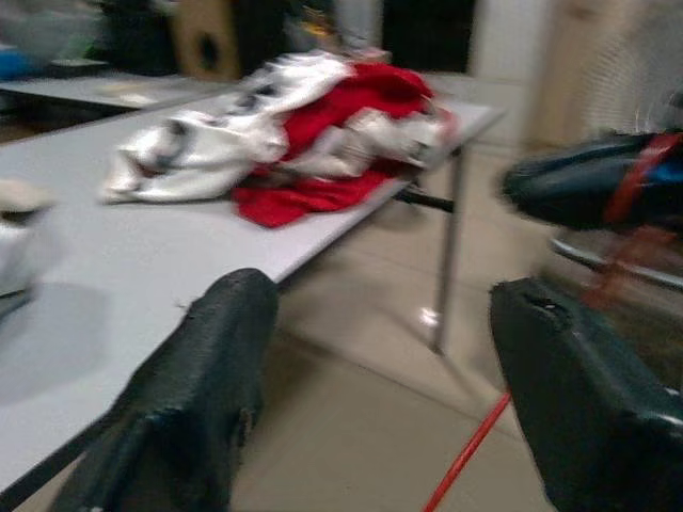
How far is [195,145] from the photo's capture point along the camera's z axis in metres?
0.512

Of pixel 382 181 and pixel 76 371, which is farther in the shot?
pixel 382 181

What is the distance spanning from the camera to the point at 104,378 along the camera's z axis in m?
0.291

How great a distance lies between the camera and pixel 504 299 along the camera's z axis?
9.3 cm

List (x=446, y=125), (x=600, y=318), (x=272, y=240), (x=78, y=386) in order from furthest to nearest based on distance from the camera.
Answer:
(x=446, y=125)
(x=272, y=240)
(x=78, y=386)
(x=600, y=318)

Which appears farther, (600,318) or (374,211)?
(374,211)

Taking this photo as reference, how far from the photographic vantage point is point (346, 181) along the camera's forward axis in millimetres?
550

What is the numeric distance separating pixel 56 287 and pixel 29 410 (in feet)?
0.473

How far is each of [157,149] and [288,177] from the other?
167 millimetres

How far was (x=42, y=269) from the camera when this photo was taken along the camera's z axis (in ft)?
1.354

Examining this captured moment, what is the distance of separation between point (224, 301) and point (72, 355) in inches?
11.68

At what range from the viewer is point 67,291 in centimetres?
37.8

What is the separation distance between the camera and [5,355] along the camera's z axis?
1.039 feet

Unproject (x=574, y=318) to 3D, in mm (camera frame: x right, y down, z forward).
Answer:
(38, 10, 73)

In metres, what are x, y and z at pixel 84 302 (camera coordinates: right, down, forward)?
(-0.220, 0.037, 0.364)

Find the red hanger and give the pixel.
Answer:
(464, 458)

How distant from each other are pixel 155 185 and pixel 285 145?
161 mm

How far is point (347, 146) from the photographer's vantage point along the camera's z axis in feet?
1.812
